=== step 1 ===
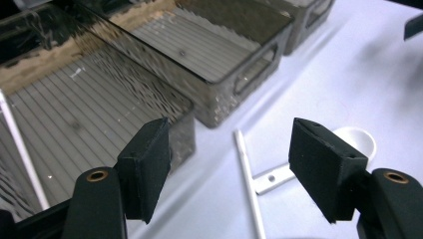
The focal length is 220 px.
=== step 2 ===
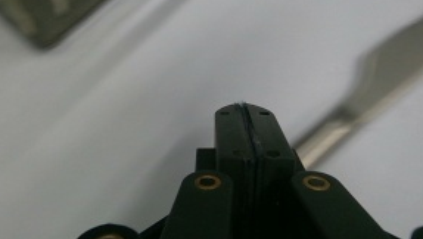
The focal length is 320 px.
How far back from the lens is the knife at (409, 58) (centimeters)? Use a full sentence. From the lens, the knife at (409, 58) is about 13.9 cm away.
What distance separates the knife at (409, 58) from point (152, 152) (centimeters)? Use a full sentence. A string stretched from the knife at (409, 58) to point (152, 152) would measure 12.0 cm.
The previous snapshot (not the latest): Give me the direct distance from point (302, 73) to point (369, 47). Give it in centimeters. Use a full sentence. The segment joining point (302, 73) and point (369, 47) has a length of 13.8 cm.
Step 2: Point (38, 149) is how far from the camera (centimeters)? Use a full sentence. The distance between the lens and point (38, 149) is 14.1 cm.
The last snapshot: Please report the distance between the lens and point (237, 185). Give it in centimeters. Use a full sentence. The distance from the camera to point (237, 185) is 7.8 cm.
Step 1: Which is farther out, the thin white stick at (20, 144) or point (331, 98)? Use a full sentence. Measured from the camera, the farther of the thin white stick at (20, 144) and point (331, 98) is point (331, 98).
